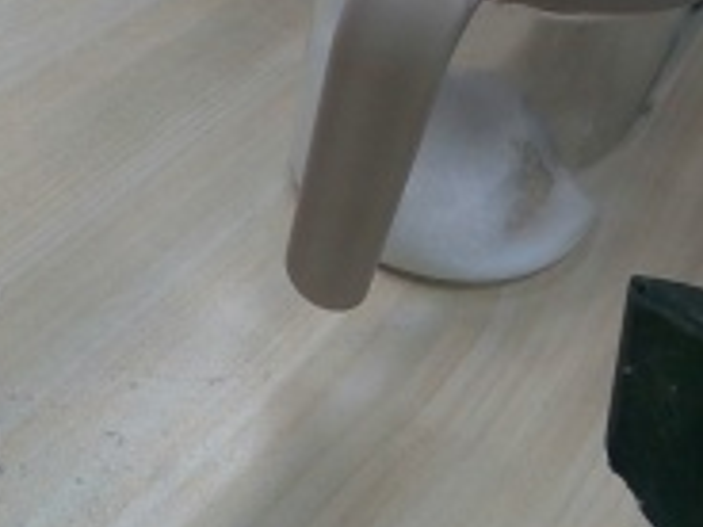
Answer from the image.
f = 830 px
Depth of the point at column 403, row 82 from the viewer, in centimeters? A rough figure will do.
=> 12cm
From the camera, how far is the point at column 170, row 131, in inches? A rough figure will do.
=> 9in
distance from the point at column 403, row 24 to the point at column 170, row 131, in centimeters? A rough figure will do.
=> 11cm
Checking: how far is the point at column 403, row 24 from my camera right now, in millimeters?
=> 121mm
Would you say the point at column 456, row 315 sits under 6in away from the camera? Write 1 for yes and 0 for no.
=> 0
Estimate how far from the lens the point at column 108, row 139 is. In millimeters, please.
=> 211mm
